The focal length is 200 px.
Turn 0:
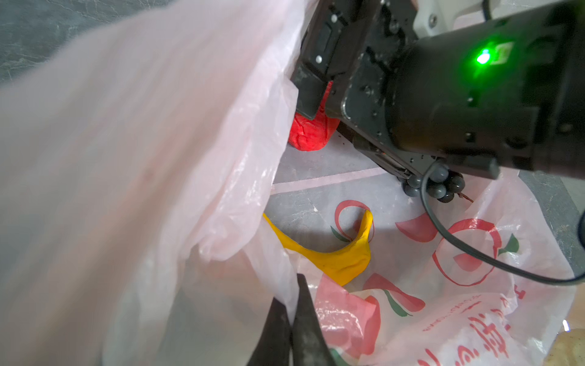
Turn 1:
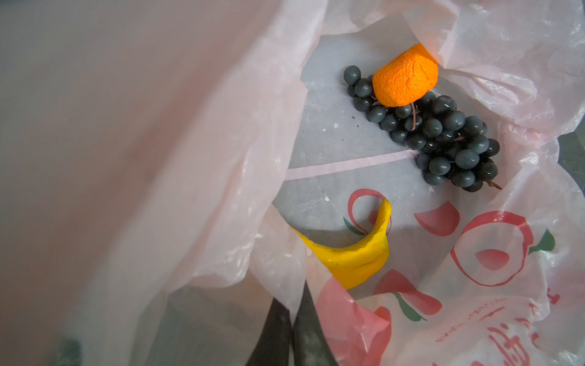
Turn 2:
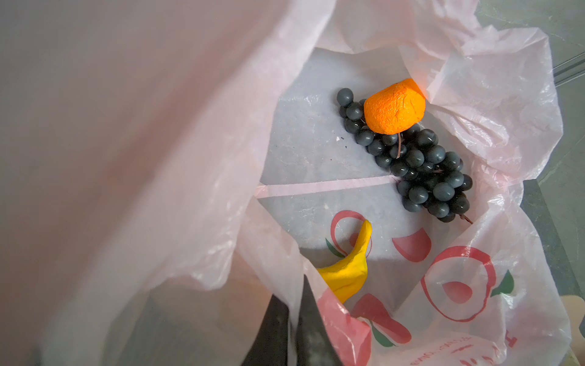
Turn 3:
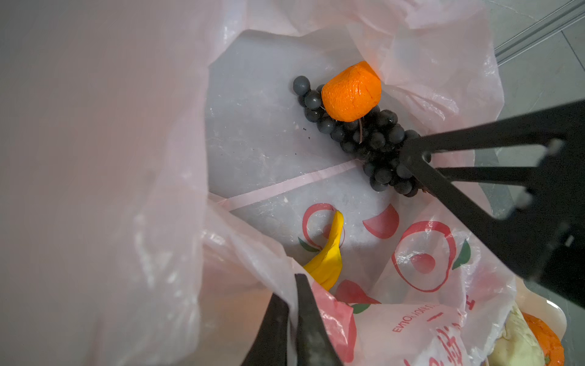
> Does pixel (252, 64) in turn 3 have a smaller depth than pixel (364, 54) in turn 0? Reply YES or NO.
NO.
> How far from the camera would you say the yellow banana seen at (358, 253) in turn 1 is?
167 mm.
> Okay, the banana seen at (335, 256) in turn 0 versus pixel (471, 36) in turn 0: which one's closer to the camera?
Pixel (471, 36) in turn 0.
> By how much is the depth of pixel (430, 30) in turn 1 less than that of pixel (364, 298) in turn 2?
25 mm.
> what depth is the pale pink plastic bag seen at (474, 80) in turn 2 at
161 mm.
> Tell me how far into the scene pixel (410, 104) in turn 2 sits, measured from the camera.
189 mm.
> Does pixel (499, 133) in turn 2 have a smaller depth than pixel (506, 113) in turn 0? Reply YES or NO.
NO.
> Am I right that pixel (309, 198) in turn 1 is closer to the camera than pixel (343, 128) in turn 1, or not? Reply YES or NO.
YES.
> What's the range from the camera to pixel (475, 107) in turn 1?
215 mm.
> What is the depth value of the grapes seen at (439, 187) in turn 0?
226 mm.
